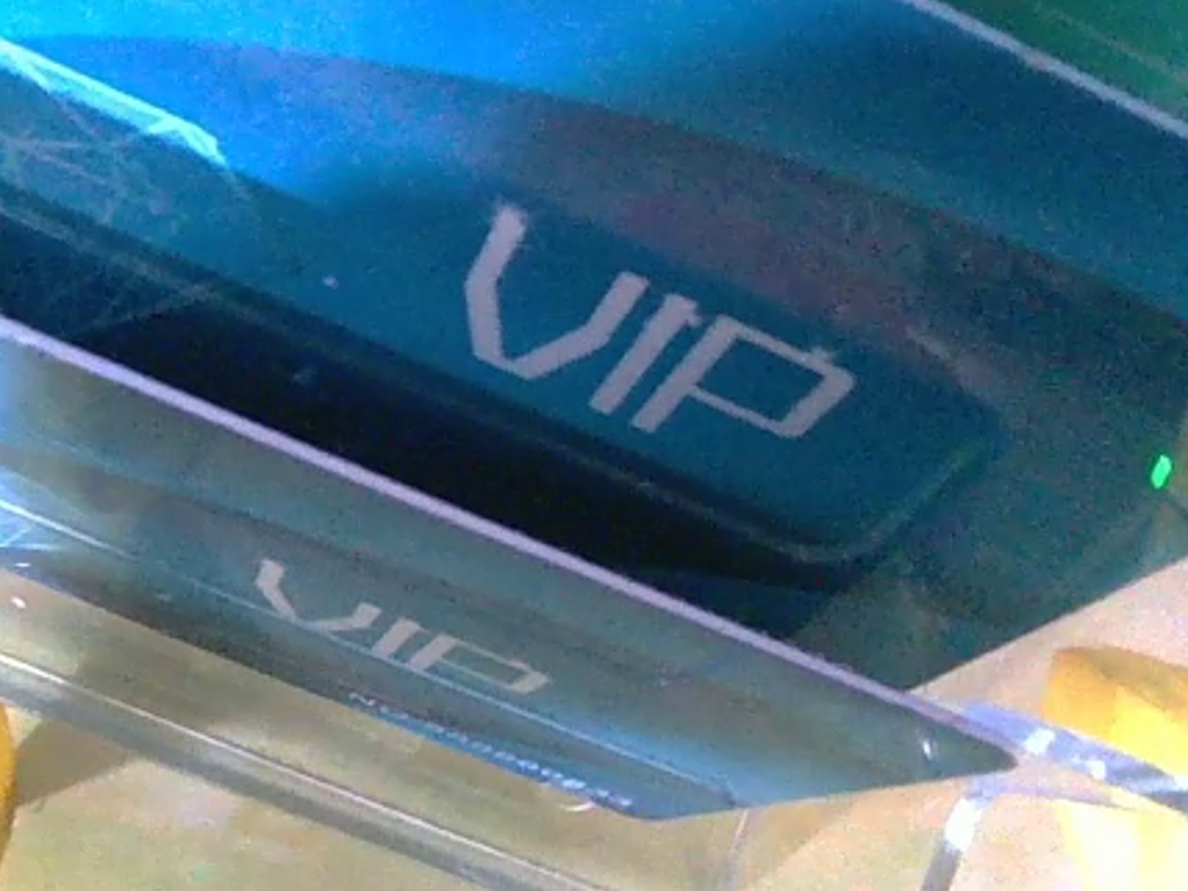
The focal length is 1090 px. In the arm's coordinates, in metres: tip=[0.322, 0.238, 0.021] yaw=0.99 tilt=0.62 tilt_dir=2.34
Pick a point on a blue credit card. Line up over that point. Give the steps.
Blue credit card: pixel (273, 553)
Going straight down, the gripper lands at: (533, 722)
Gap right in the picture ≈ -0.019 m
Gap up in the picture ≈ 0.016 m
Picture right, in the arm's axes = (cos(yaw), sin(yaw)) = (cos(0.99), sin(0.99)) = (0.549, 0.836)
Picture up, in the arm's axes = (-sin(yaw), cos(yaw)) = (-0.836, 0.549)
Move = gap right × picture right + gap up × picture up = -0.019 × (0.549, 0.836) + 0.016 × (-0.836, 0.549) = (-0.024, -0.007) m
New position = tip + move = (0.322, 0.238) + (-0.024, -0.007) = (0.298, 0.231) m
Distance to move = √((-0.024)² + (-0.007)²) = 0.025 m
Lined up before moving (within 0.02 m)? 0.025 ≥ 0.02, so no
